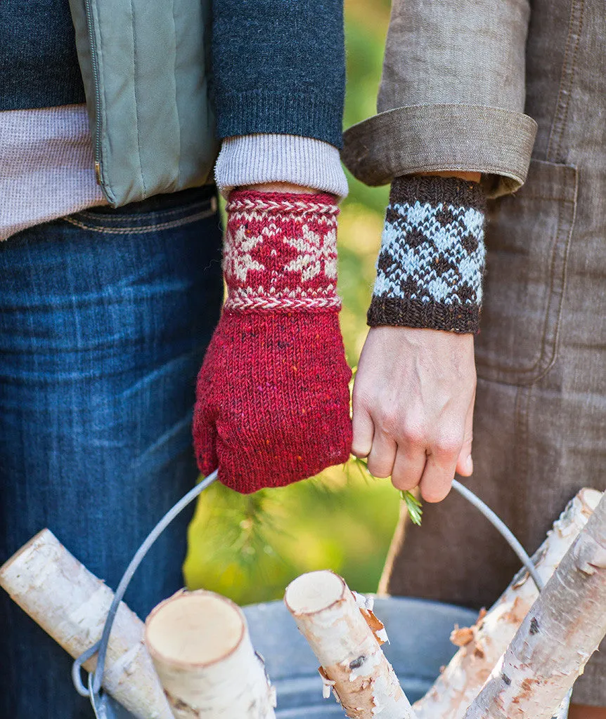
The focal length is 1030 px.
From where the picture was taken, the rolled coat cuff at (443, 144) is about 28.6 in away.
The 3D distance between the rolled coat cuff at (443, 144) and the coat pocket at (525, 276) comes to 5.5 in.
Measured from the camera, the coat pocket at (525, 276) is 31.8 in away.
